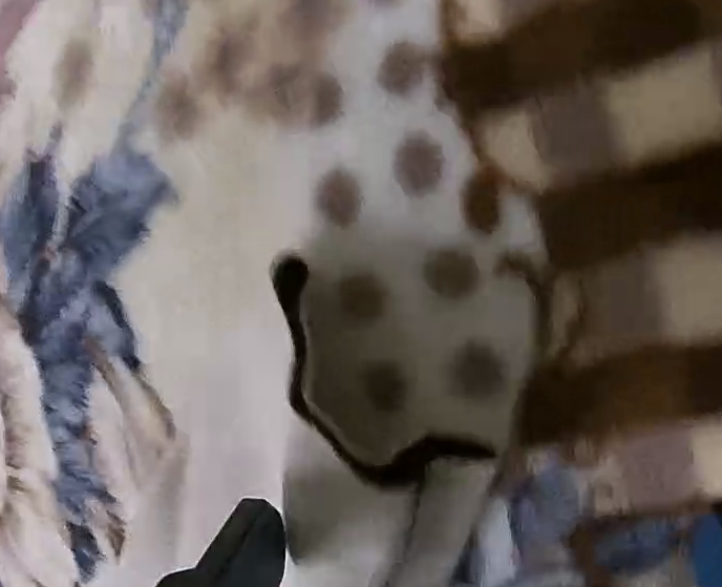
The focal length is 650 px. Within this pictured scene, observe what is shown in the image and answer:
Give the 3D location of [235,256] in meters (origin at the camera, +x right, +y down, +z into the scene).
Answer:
(-0.028, -0.008, 0.140)

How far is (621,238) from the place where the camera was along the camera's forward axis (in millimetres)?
95

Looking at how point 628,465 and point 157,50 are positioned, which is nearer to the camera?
point 628,465

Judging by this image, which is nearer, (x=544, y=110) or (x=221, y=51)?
(x=544, y=110)

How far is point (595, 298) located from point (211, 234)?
0.086m

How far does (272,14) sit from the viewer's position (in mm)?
129

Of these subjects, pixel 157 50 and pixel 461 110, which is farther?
pixel 157 50

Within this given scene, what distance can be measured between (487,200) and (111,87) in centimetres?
11.5

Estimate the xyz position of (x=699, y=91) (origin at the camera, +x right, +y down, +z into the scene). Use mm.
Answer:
(49, -31, 83)

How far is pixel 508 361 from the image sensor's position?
10.8 cm

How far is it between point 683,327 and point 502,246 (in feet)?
0.108

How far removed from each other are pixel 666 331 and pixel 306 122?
3.09 inches

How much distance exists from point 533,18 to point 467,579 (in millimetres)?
104

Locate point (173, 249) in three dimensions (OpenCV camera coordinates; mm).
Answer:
(-46, -11, 152)

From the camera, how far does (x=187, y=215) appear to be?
0.148 meters

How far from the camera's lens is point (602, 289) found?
0.320ft

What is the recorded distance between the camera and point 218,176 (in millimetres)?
141

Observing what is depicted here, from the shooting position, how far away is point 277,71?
0.129m

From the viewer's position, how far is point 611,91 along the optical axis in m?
0.093

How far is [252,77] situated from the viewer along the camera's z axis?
0.133 metres
